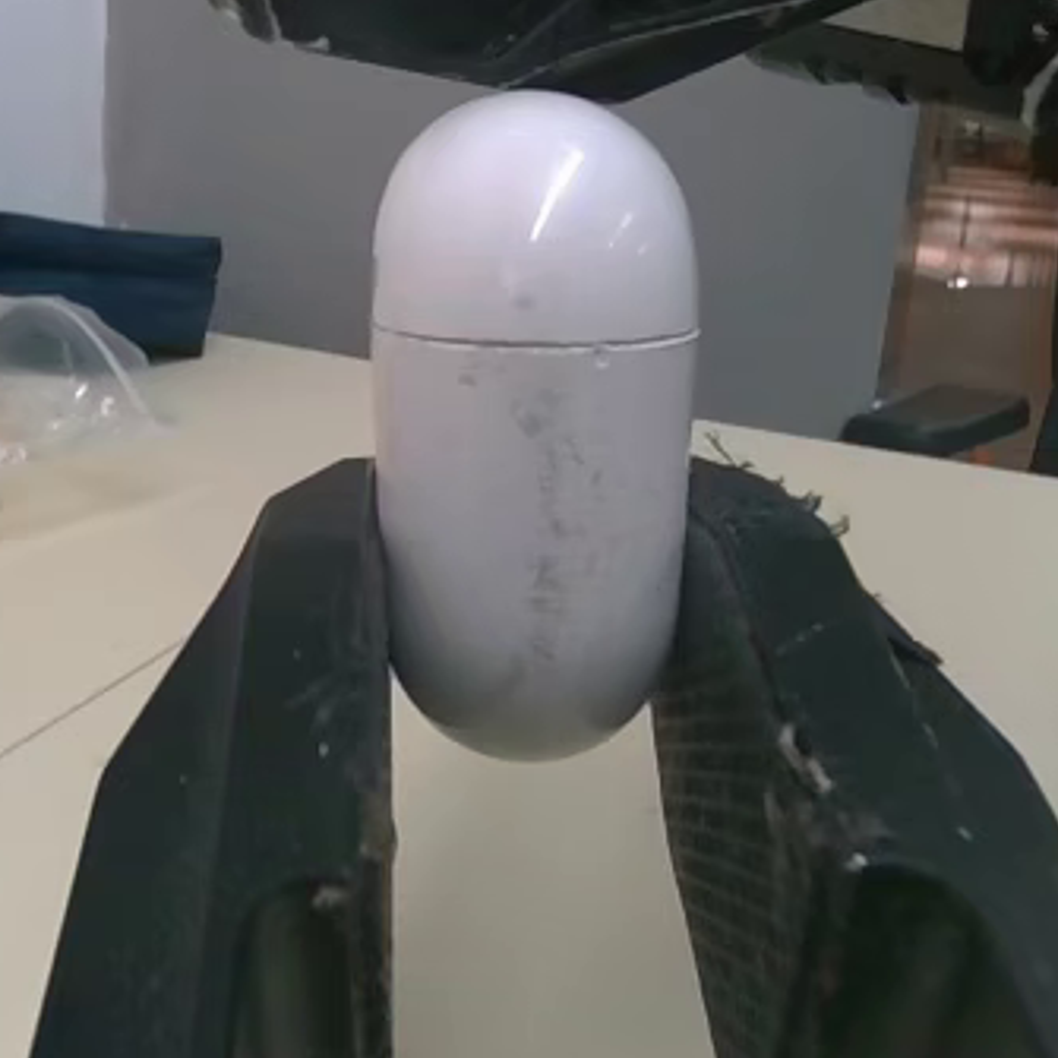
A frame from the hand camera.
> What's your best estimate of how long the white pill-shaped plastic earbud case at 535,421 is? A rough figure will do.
4 cm.
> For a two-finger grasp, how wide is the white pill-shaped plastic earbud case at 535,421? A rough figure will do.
2 cm.
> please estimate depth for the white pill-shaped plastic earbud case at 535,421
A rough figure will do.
7 cm.
